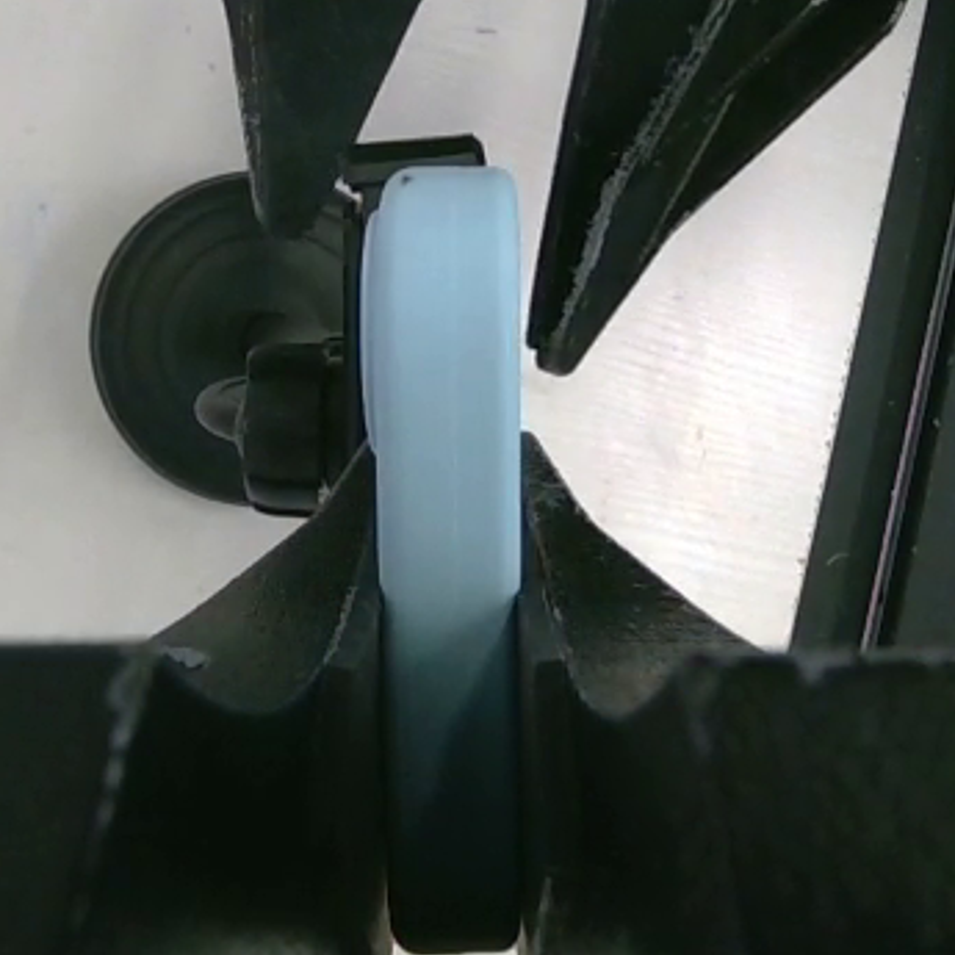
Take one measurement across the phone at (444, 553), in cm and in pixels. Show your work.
Physical span ≈ 1.2 cm
Edge pixels: (374, 554), (518, 553)
Span in pixels = √((518 − 374)² + (554 − 553)²) = 144 px
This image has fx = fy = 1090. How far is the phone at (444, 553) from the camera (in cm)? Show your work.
Distance = focal length × physical span ÷ span in pixels = 1090 × 1.2 ÷ 144 = 9.1 cm
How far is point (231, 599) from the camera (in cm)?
8.9
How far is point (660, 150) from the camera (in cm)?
14.4
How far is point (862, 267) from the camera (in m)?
0.42
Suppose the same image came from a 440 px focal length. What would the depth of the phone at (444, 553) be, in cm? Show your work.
Distance = focal length × physical span ÷ span in pixels = 440 × 1.2 ÷ 144 = 3.7 cm
